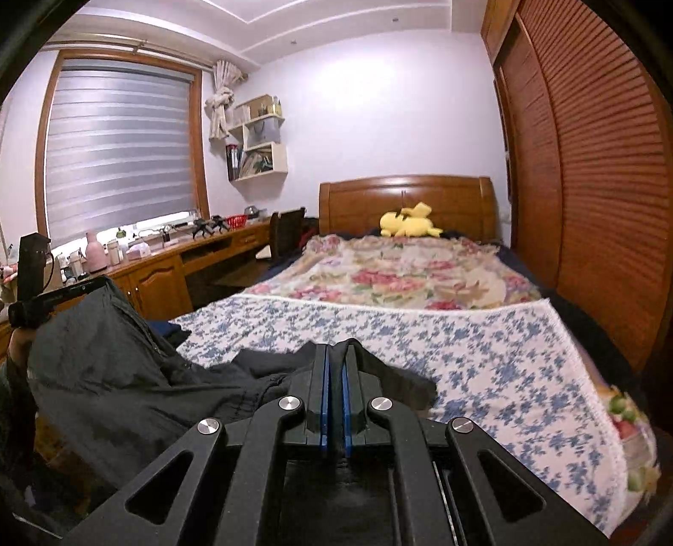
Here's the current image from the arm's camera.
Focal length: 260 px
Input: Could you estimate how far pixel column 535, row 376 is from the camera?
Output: 0.43 m.
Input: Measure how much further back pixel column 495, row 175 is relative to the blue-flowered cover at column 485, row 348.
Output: 1.15 m.
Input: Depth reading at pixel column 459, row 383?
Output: 0.50 m.
